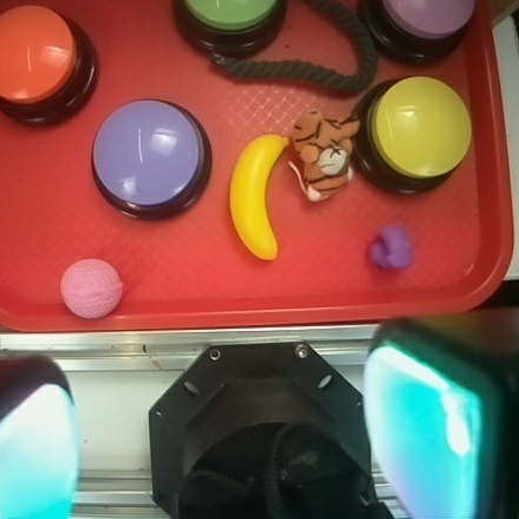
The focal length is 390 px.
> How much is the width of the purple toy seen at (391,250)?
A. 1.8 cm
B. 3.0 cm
B.
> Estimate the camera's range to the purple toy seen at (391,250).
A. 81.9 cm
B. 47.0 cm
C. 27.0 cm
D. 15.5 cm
C.
